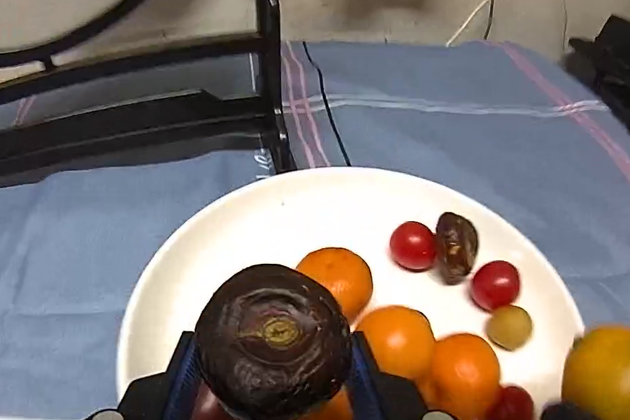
Reading the scene left to right like a line of text, which comes first, the tomato at (414,249) or the yellow-green fruit at (613,374)?
Options: the yellow-green fruit | the tomato

the tomato

Which horizontal direction in the image must a gripper holding the dark brown fruit at (275,340) go to deliver it to the yellow-green fruit at (613,374), right or left?
Options: left | right

right

Which side of the dark brown fruit at (275,340) is the tomato at (414,249) not on, left or right?
Options: right | left

left

If someone said the yellow-green fruit at (613,374) is nearer the camera than the tomato at (414,249), would they be right or wrong?
Options: wrong | right

right

In a depth map from this camera where larger values mean farther, would the dark brown fruit at (275,340) have a larger value than the tomato at (414,249)?
Options: no | yes

no

